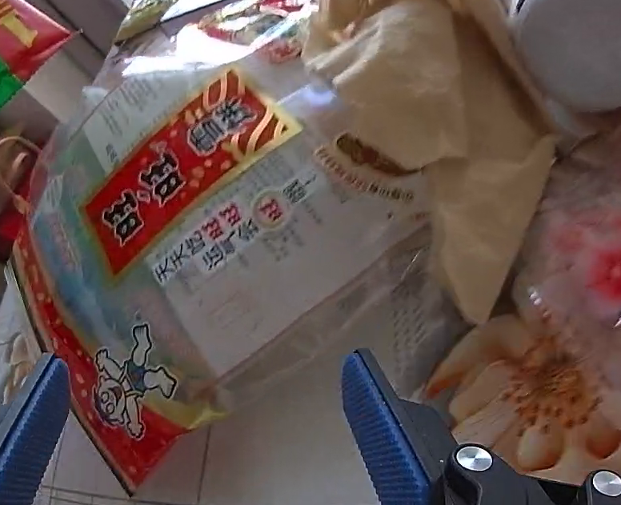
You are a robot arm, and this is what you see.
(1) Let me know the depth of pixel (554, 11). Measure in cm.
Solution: 12.2 cm
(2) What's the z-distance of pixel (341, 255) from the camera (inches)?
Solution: 6.7 in
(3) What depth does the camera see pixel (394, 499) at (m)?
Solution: 0.080 m
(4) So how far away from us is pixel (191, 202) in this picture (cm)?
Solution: 17.2 cm
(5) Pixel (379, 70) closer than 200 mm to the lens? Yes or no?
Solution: Yes
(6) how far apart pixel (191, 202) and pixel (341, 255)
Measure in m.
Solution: 0.057 m
